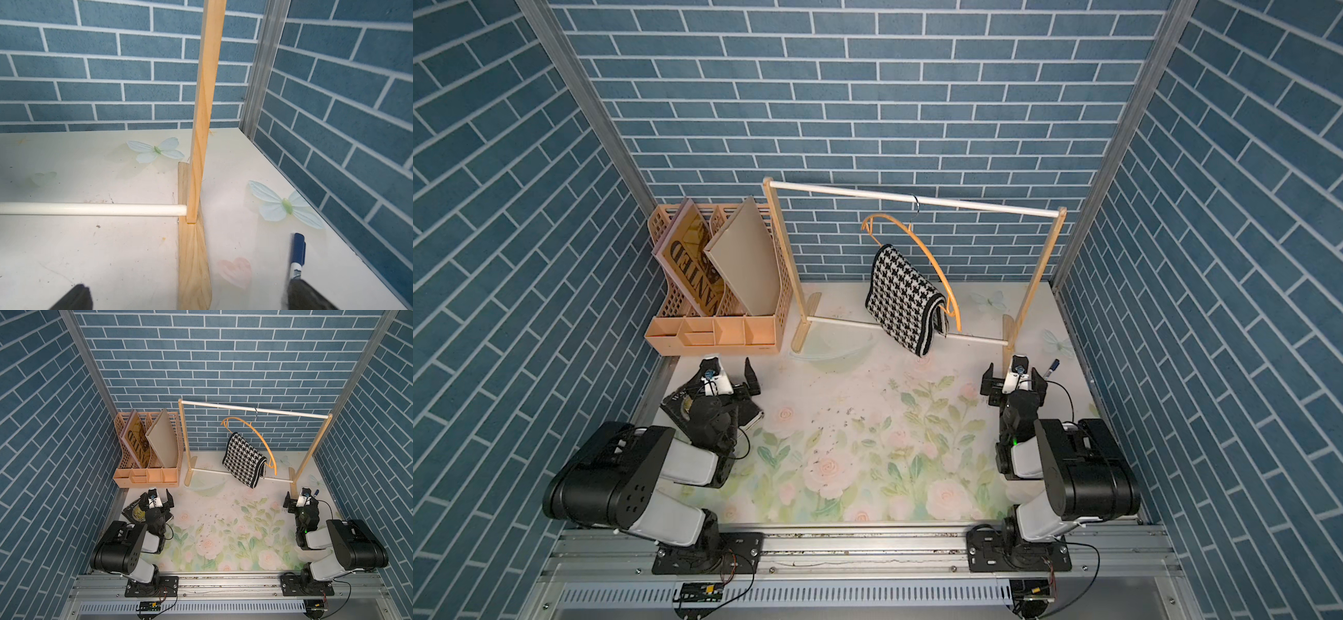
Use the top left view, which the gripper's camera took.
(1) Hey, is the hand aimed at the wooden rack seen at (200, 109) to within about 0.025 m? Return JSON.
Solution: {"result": false}
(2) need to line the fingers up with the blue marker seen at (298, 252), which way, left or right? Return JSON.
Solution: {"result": "right"}
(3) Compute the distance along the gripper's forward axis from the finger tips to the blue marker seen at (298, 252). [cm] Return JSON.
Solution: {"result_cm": 11.5}
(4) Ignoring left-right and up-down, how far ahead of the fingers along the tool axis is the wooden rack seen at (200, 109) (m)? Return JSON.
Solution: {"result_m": 0.118}
